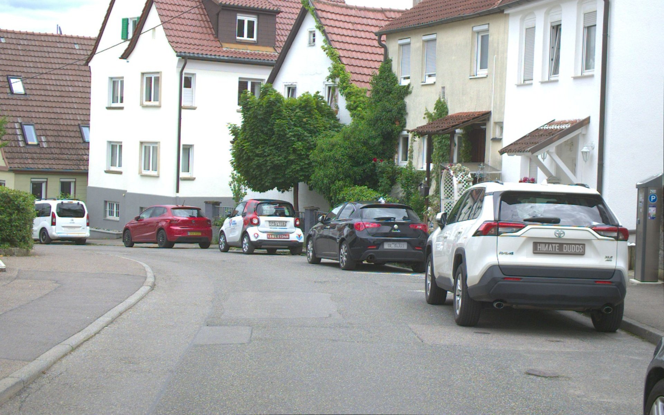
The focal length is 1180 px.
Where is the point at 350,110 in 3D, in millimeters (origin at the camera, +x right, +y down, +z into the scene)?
(699, -3132, 40062)

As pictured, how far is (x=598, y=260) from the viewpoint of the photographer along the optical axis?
41.5 feet

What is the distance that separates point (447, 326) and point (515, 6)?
16.3 metres

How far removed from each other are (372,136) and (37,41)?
102ft

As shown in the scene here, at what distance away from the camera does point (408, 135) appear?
34892 mm

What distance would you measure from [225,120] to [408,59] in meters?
15.1

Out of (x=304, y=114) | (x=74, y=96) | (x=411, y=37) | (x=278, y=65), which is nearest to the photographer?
(x=411, y=37)

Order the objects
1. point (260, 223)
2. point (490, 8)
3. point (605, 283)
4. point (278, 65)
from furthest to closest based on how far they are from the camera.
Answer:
point (278, 65) > point (260, 223) > point (490, 8) > point (605, 283)

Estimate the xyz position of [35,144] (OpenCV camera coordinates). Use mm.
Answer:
(-14118, -2789, 56842)

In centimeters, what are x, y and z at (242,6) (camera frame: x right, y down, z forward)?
(-363, -813, 4925)

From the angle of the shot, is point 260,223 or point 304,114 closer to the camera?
point 260,223

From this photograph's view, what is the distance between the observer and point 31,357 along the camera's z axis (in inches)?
384

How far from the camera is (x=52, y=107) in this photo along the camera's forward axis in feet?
193

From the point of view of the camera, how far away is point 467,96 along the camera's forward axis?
31333 millimetres

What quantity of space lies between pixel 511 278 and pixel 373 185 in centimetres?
2138

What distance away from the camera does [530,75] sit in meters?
28.3

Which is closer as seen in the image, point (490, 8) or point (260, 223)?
point (490, 8)

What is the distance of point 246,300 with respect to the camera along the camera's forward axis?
630 inches

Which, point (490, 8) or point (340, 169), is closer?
point (490, 8)

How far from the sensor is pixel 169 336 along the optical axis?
12.0 meters

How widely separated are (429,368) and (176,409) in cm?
270

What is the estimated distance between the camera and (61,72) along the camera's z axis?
60.2 meters

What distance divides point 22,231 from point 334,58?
20.0m
